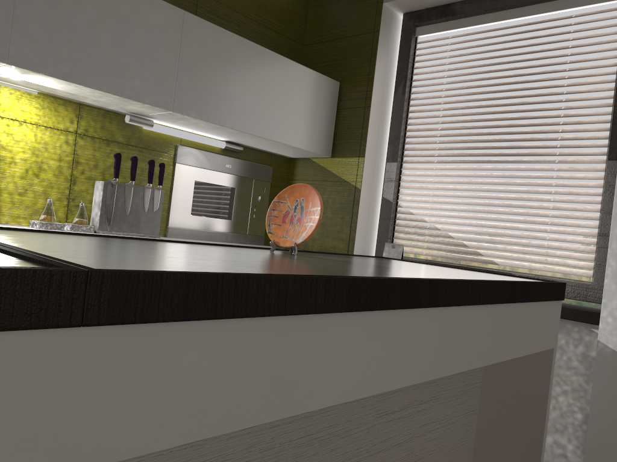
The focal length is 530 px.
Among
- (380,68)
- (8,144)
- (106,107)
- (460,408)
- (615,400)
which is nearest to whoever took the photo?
(460,408)

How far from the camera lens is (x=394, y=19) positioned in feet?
9.84

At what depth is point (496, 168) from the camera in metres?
2.61

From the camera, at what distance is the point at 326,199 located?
10.0ft

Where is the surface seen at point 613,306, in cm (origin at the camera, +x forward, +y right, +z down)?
(196, 112, 28)

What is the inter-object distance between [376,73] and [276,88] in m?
0.60

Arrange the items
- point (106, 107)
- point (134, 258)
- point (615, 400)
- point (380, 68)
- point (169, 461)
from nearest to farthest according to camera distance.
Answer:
point (134, 258), point (169, 461), point (615, 400), point (106, 107), point (380, 68)

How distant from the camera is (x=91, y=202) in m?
2.37

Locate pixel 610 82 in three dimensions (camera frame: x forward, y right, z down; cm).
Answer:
(230, 130, -64)

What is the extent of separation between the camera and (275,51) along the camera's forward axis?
310cm

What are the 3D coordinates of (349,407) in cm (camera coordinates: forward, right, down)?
(119, 9, 39)

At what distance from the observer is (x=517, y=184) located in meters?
2.52

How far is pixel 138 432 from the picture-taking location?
56 cm

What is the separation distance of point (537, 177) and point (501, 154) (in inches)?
8.4

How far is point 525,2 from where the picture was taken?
2539 mm

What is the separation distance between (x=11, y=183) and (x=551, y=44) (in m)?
12.5

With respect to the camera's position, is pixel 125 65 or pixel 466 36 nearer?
pixel 125 65

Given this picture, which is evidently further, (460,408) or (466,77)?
(466,77)

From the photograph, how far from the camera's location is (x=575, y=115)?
238 centimetres

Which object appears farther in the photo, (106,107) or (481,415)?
(106,107)

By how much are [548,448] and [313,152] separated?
1.79 meters

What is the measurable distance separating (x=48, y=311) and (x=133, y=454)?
0.19 metres

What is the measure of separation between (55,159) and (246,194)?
3.46 feet
